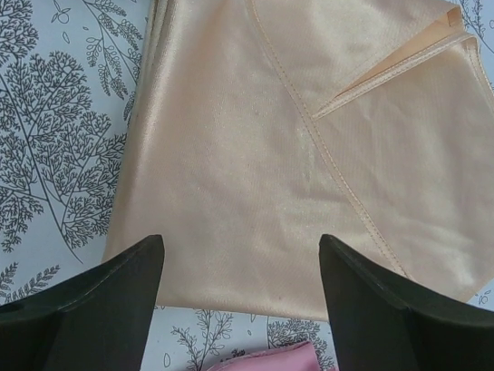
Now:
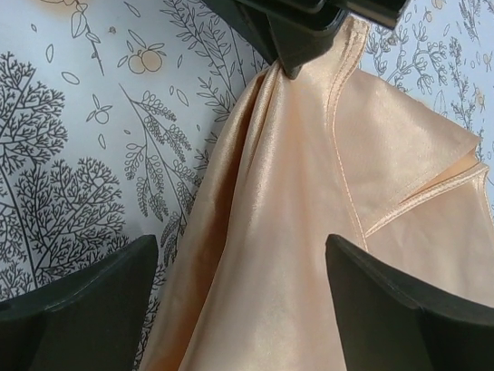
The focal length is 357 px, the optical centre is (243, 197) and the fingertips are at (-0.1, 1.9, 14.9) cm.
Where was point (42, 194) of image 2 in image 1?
[25, 81]
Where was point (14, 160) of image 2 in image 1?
[2, 56]
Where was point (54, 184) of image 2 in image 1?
[33, 73]
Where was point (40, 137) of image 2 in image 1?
[17, 37]
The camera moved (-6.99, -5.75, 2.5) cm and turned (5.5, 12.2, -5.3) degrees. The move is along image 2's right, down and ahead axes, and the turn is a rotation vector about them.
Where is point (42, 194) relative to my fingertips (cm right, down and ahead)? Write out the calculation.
In image 1: (25, 81)
Lens distortion: small
Corrected for the turn = (25, 81) rotated by (-5.5, -12.2, 5.3) degrees = (-74, 76)
Shift in y = 76 − 194 = -118 px
Pixels from centre = 76 − 197 = -121 px
Depth = (focal length × move down − pixels from centre × move ahead) ÷ shift = (357 × (-5.75) − (-121) × 2.5) ÷ (-118) = (-2052.75 − (-302.5)) ÷ (-118) = -1750.25 ÷ (-118) = 14.8 cm
Right of the camera = (x − centre x) × depth ÷ focal length = (42 − 243) × 14.8 ÷ 357 = -8.3 cm
Down from the camera = (y − centre y) × depth ÷ focal length = (194 − 197) × 14.8 ÷ 357 = -0.1 cm
Offset = (right, down, depth) − fingertips = (-8.3, -0.1, 14.8) − (-0.1, 1.9, 14.9) = (-8.2, -2.0, -0.1) cm
If I closed now, would that point be between the fingertips? no
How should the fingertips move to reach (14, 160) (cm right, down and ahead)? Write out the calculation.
In image 1: (2, 56)
Lens distortion: small
Corrected for the turn = (2, 56) rotated by (-5.5, -12.2, 5.3) degrees = (-100, 44)
Shift in y = 44 − 160 = -116 px
Pixels from centre = 44 − 197 = -153 px
Depth = (focal length × move down − pixels from centre × move ahead) ÷ shift = (357 × (-5.75) − (-153) × 2.5) ÷ (-116) = (-2052.75 − (-382.5)) ÷ (-116) = -1670.25 ÷ (-116) = 14.4 cm
Right of the camera = (x − centre x) × depth ÷ focal length = (14 − 243) × 14.4 ÷ 357 = -9.2 cm
Down from the camera = (y − centre y) × depth ÷ focal length = (160 − 197) × 14.4 ÷ 357 = -1.5 cm
Offset = (right, down, depth) − fingertips = (-9.2, -1.5, 14.4) − (-0.1, 1.9, 14.9) = (-9.1, -3.4, -0.5) cm
If I closed now, would that point be between the fingertips? no
